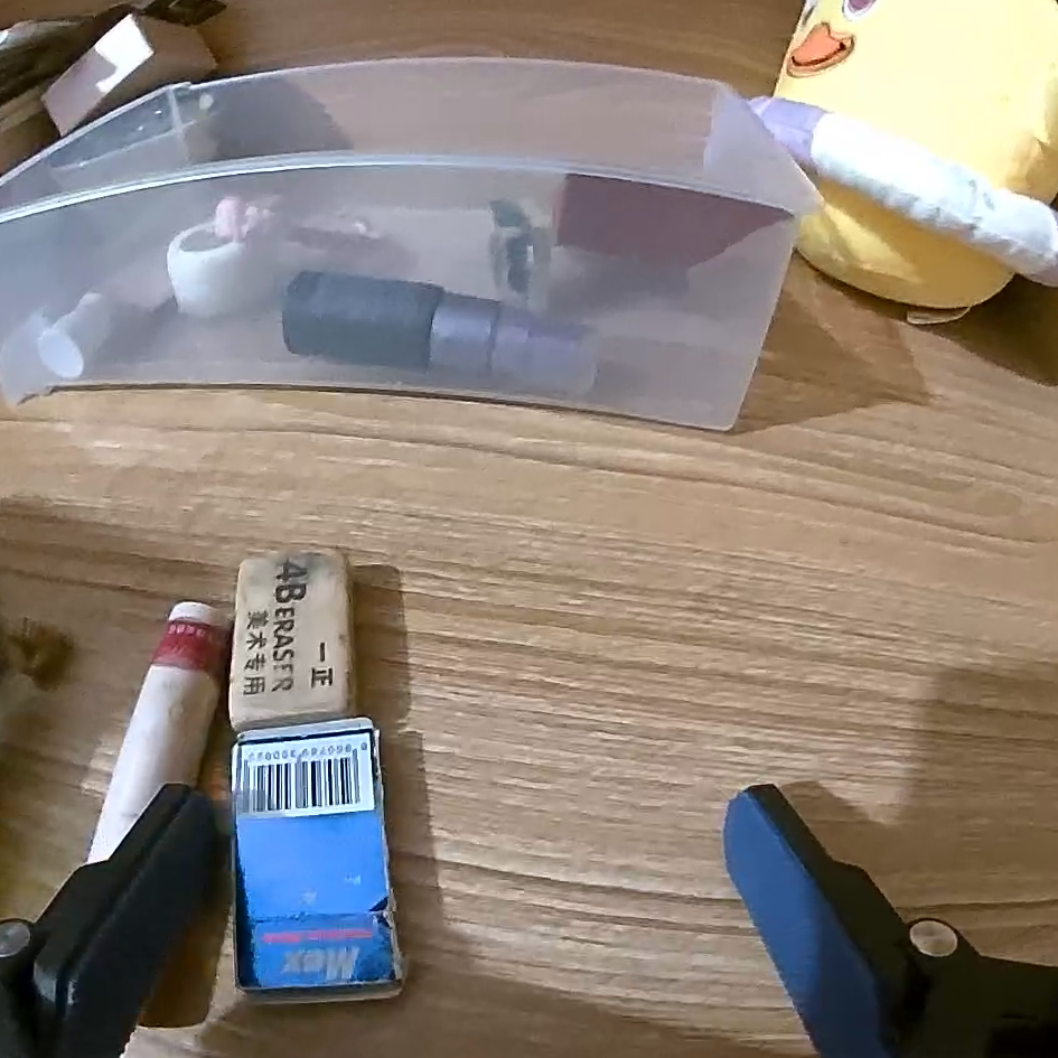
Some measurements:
Q1. What's the distance to the yellow chick plush @ (937, 139) from the camera position? Answer in millimetres. A rough figure will do. Return JSON.
A1. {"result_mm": 144}

Q2. The eraser @ (293, 654): how wide? Answer in millimetres. A rough figure will do. Return JSON.
A2. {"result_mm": 24}

Q3. Find the real distance, not the image one, between the white stick @ (155, 752) and the eraser @ (293, 654). Answer in millimetres. A rough figure will do. Return JSON.
A3. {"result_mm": 33}

Q4. Find the distance between the blue Max box @ (317, 874) and the camera. Answer in millimetres. A rough figure will do. Return JSON.
A4. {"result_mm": 108}

